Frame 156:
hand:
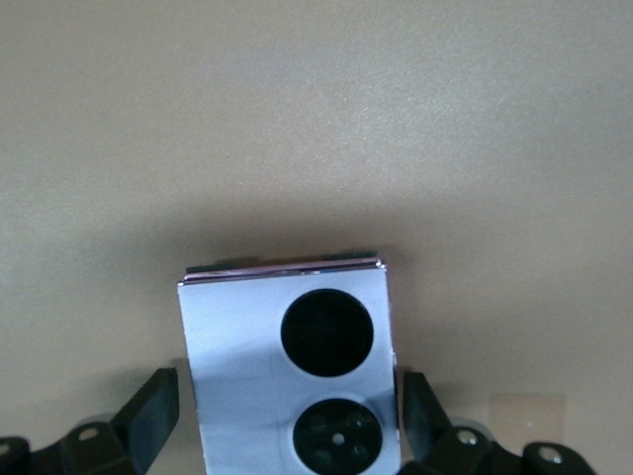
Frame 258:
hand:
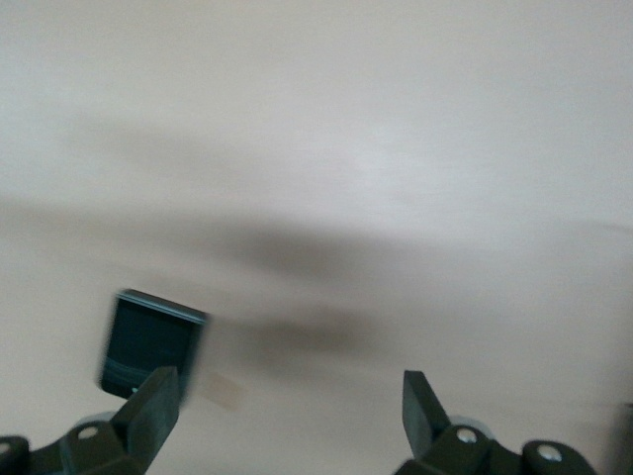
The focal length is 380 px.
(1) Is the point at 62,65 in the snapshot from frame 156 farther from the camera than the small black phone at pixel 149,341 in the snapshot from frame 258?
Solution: no
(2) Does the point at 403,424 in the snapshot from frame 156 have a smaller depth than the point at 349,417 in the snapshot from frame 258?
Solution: yes
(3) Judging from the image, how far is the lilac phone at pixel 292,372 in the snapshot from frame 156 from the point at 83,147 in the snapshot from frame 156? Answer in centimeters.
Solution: 11.5 centimetres
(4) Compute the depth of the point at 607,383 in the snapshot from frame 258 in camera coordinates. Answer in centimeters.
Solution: 28.6 centimetres
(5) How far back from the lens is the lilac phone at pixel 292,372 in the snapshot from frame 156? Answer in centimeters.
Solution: 13.6 centimetres
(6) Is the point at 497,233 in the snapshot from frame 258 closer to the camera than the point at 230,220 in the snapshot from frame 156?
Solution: no
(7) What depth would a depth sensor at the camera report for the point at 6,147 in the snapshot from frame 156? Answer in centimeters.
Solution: 14.6 centimetres
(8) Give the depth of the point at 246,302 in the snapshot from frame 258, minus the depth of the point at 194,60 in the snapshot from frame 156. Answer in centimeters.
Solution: 16.3 centimetres
